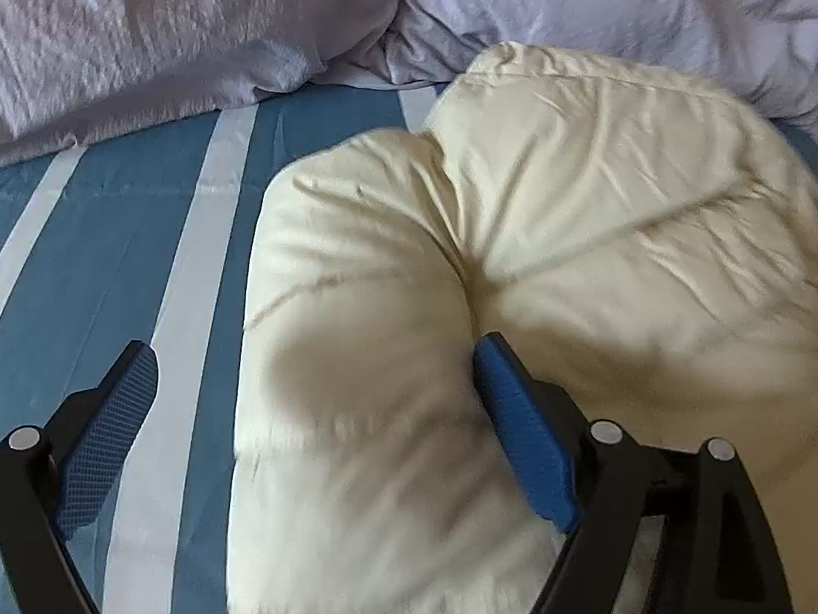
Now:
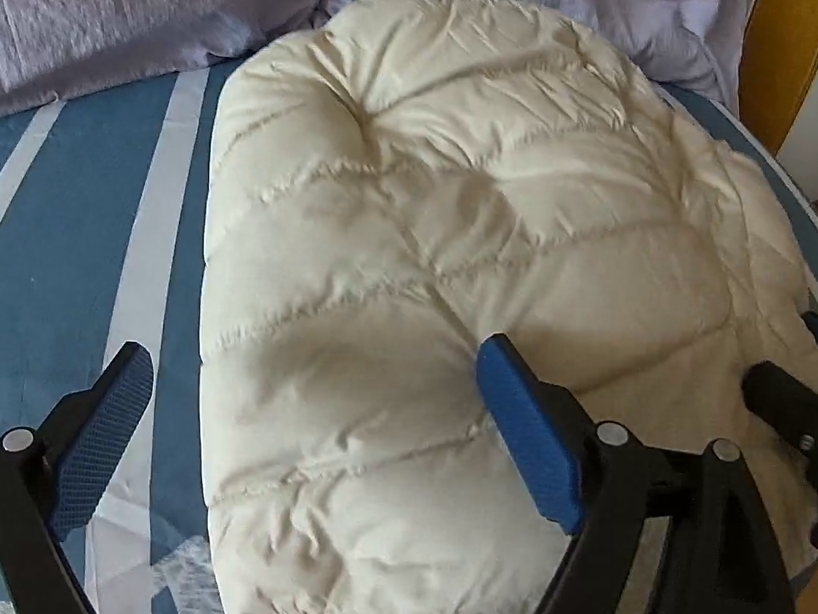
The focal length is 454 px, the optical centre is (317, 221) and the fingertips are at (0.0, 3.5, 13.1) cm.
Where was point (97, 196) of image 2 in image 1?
[111, 292]
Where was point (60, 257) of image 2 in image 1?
[65, 375]
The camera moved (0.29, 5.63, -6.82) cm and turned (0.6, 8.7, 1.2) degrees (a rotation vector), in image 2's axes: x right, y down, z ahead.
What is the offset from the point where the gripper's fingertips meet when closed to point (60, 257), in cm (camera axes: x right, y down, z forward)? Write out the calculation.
In image 1: (65, 375)
Lens distortion: too large to triangulate
Estimated depth ≈ 22.7 cm
Right of the camera ≈ -14.6 cm
Down from the camera ≈ 2.0 cm
Offset = (right, down, depth) - fingertips = (-14.6, 2.0, 22.7) - (0.0, 3.5, 13.1) = (-14.6, -1.5, 9.6) cm
Would closing now pinch that exact spot? no
